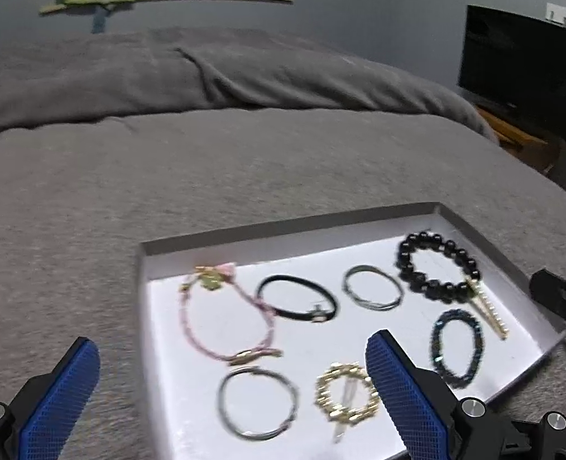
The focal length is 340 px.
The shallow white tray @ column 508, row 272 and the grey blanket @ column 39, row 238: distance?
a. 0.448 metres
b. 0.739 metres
a.
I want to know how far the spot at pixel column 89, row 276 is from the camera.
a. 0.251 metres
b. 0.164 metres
a.
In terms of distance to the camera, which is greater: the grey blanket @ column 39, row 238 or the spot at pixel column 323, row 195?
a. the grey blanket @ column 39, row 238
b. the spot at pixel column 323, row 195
b.
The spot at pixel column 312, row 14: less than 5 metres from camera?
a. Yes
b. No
a.
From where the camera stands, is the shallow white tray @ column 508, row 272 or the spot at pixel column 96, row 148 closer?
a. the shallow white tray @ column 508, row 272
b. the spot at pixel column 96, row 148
a.
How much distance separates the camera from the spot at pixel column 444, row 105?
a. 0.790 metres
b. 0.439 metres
a.
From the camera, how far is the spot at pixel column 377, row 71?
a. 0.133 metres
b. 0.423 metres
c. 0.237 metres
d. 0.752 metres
d.
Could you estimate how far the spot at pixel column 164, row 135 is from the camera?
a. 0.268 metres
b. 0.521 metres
b.
